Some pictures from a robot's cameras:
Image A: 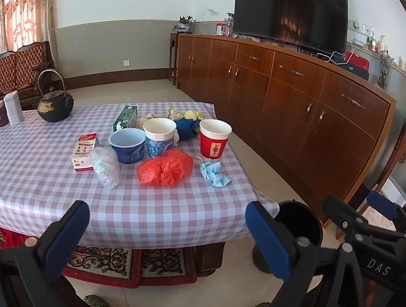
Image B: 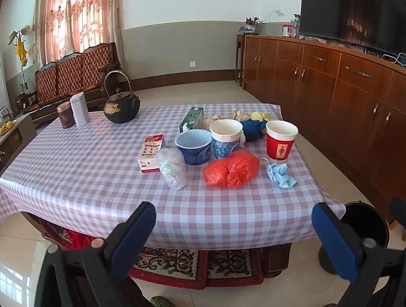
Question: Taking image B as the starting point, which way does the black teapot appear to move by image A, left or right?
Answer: left

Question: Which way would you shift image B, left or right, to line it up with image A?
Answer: left

